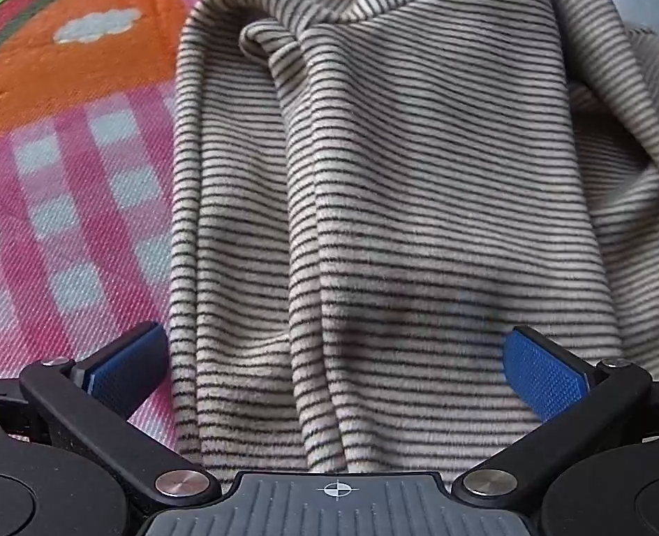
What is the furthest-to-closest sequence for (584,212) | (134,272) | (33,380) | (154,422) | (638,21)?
(638,21) → (584,212) → (134,272) → (154,422) → (33,380)

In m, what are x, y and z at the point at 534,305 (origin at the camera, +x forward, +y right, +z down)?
(0.156, 0.064, 0.013)

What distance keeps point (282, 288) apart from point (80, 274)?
2.46 inches

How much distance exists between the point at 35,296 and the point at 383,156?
0.117 meters

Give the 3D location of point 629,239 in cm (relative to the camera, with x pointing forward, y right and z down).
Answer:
(19.4, 12.6, -0.9)

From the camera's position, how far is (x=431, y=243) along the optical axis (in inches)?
6.12

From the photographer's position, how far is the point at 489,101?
189mm

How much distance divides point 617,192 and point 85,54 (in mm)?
235

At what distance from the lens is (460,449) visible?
0.138 m

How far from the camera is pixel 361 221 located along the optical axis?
151mm

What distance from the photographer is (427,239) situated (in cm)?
15.6

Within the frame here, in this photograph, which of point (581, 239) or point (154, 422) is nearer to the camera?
point (154, 422)

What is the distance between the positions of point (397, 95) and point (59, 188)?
12.2 cm

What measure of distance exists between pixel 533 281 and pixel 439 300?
0.035 m

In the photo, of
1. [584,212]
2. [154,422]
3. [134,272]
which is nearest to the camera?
[154,422]

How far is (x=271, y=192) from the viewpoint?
16.7 cm

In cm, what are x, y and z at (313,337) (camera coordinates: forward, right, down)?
(14.1, -0.4, 1.9)

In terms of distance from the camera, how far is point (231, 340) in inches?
5.62

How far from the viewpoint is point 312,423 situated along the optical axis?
0.131 metres

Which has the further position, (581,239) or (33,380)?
(581,239)

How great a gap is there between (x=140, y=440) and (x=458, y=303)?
0.102 metres

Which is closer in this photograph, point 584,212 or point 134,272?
point 134,272

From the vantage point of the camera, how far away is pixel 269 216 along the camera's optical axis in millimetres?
163
